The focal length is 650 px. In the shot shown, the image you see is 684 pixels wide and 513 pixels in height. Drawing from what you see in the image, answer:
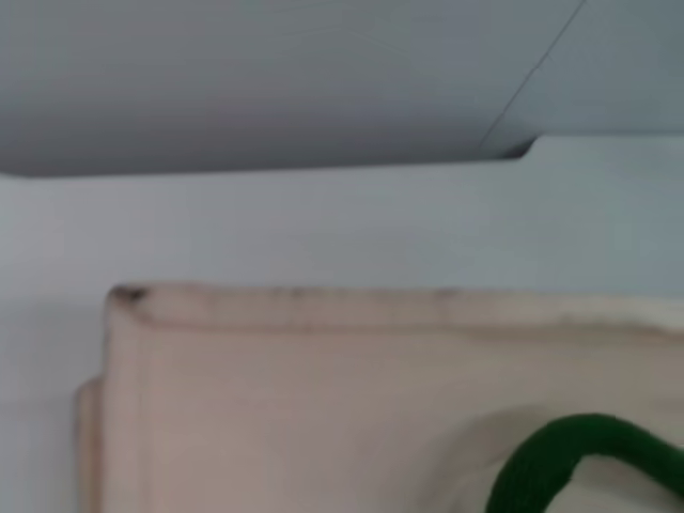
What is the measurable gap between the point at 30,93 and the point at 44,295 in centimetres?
13.1

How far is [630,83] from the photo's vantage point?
1.661ft

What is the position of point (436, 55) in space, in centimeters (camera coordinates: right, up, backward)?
(6.9, 13.8, -44.3)

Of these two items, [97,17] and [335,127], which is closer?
[97,17]

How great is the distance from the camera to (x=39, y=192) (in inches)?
17.34

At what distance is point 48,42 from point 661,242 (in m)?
0.486

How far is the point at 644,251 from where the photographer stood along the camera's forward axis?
0.547 meters

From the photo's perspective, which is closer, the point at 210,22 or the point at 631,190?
the point at 210,22

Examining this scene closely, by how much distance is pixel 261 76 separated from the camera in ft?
1.423

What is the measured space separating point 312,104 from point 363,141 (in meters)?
0.071

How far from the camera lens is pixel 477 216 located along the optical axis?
0.518m

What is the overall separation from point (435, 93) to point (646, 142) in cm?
23.4

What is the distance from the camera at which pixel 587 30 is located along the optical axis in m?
0.444

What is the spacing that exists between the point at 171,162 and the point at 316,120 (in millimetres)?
127

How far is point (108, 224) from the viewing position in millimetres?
448

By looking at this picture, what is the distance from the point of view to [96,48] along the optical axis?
1.289 ft

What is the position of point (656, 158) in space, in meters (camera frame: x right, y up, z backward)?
(0.288, 0.090, -0.589)

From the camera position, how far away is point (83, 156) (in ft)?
1.653

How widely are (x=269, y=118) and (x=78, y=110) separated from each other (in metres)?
0.130

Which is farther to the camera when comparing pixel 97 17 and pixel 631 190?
pixel 631 190

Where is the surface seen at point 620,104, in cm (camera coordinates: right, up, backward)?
(23.3, 12.7, -53.6)
